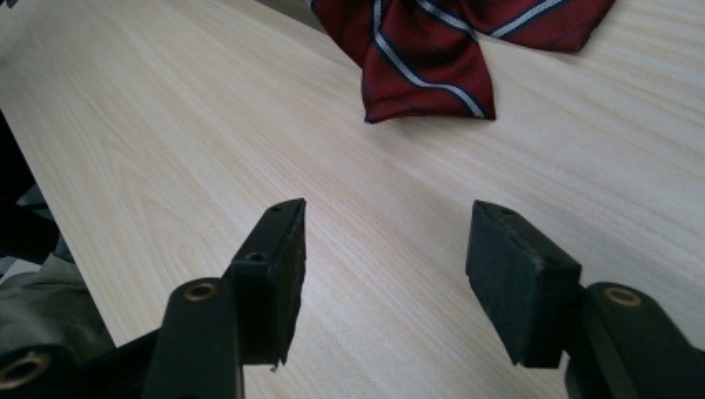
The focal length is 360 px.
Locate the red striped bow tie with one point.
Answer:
(433, 50)

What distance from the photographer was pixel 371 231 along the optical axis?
175 millimetres

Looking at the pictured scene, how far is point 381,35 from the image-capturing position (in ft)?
0.564

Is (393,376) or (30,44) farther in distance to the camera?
(30,44)

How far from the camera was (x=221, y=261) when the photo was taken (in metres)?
0.204

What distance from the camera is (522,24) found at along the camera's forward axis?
0.169 m

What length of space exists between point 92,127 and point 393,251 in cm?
28.1

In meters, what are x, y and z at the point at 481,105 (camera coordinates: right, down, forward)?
(0.059, -0.042, 0.163)

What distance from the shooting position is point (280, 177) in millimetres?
206

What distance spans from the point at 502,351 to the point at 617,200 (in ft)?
0.242

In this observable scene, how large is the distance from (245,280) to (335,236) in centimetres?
11.4

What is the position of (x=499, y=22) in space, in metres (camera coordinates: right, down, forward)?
(0.071, -0.086, 0.174)

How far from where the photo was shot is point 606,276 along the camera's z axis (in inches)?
5.26

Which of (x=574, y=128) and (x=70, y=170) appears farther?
(x=70, y=170)

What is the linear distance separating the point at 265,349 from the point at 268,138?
0.162 m

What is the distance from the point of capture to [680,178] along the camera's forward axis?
13.3 cm

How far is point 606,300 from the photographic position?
0.210 feet

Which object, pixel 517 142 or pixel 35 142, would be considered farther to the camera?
pixel 35 142
